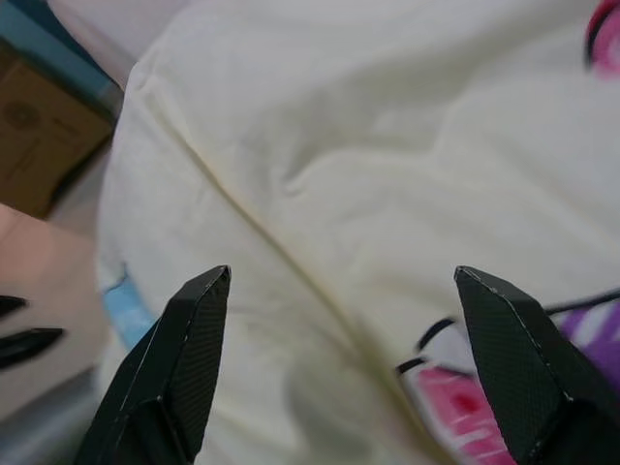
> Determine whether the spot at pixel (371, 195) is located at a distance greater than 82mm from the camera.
Yes
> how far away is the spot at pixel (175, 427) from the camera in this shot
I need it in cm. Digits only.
7.2
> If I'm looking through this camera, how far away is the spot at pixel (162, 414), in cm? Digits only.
6.8
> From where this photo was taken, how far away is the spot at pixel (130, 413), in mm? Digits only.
65
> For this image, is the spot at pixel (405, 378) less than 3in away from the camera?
No
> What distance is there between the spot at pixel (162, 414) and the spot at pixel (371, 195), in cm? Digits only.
13.6
